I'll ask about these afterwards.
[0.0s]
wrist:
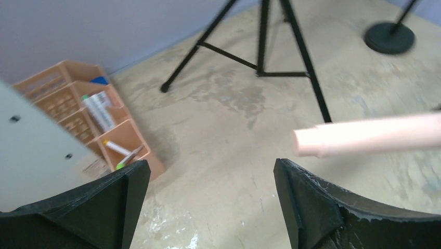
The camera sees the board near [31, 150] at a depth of 301 mm.
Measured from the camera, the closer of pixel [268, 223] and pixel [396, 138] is pixel [396, 138].
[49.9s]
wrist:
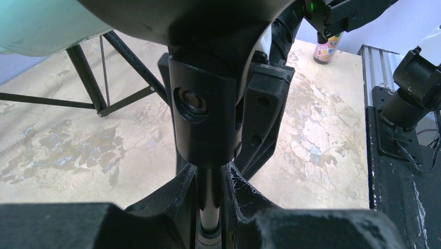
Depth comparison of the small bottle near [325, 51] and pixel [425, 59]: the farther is the small bottle near [325, 51].
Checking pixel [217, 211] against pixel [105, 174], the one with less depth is pixel [217, 211].
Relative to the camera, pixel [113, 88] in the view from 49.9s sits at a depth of 458 mm.
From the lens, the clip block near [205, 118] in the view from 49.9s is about 78 mm away.
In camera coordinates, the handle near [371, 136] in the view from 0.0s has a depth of 191 mm.
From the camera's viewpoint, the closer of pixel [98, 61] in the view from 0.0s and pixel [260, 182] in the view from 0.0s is pixel [260, 182] in the view from 0.0s.
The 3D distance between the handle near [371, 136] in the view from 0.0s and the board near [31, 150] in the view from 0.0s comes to 406 mm.
